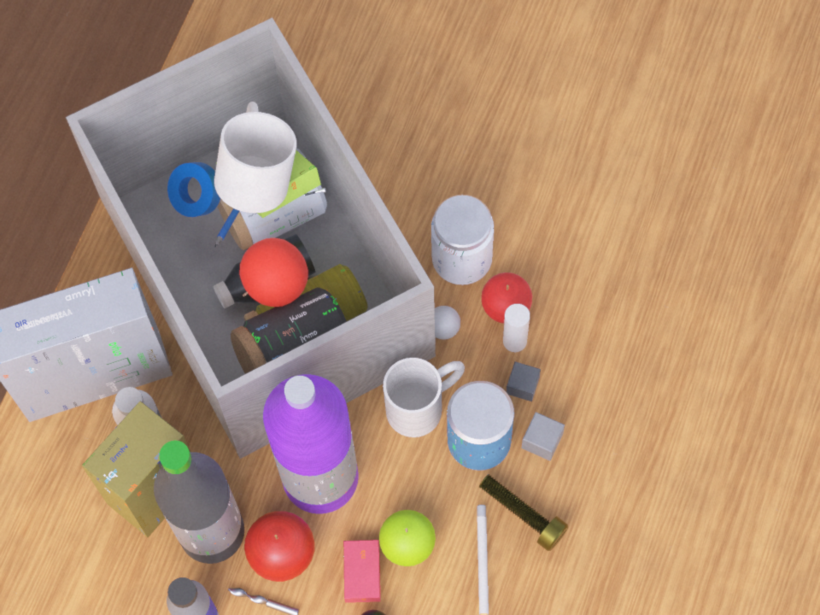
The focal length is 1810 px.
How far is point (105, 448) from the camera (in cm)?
194.8
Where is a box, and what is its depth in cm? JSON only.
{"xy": [132, 466], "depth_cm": 193.9}
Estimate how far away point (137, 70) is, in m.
3.338
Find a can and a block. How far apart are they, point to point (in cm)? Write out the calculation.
Can: at (480, 424), depth ≈ 200.0 cm
Block: at (542, 436), depth ≈ 207.0 cm
Difference across the image ≈ 7.6 cm
Depth difference = 207.0 - 200.0 = 7.0 cm
Total distance = √(difference across the image² + depth difference²) = √(7.6² + 7.0²) = 10.3 cm
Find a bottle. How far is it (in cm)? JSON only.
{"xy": [189, 598], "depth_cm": 190.5}
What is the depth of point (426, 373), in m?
2.079
